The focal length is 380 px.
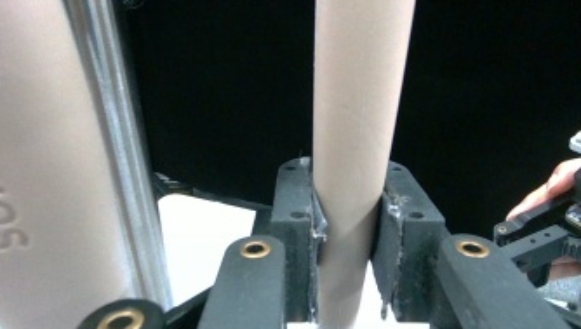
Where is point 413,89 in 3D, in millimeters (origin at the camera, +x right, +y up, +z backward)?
(361, 220, -1091)

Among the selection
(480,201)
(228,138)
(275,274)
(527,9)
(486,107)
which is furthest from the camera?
(228,138)

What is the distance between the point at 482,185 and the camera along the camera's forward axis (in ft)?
3.71

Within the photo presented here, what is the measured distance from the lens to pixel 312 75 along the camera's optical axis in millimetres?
1168

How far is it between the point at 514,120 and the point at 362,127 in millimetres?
1138

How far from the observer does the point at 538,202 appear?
0.24 m

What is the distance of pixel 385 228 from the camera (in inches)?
3.38

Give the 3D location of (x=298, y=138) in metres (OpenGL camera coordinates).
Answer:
(0.028, 0.088, -1.279)

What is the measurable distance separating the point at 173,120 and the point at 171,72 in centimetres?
18.7

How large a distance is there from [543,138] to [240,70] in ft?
3.05

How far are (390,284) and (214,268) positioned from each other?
0.46 metres

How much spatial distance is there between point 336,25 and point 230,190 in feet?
4.74

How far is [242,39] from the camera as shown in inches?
46.81

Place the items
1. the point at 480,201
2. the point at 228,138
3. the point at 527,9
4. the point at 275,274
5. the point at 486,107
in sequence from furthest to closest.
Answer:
1. the point at 228,138
2. the point at 480,201
3. the point at 486,107
4. the point at 527,9
5. the point at 275,274

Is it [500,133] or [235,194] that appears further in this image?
[235,194]

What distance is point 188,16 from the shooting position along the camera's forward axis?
121.6 cm

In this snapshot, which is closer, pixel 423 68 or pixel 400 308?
pixel 400 308

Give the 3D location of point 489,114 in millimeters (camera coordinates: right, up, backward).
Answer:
(568, 144, -1043)

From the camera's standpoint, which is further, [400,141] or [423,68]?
[400,141]

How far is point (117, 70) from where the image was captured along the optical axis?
95mm

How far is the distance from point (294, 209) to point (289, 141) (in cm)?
121.6

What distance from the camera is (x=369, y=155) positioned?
0.265 ft

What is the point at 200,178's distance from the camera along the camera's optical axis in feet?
4.97
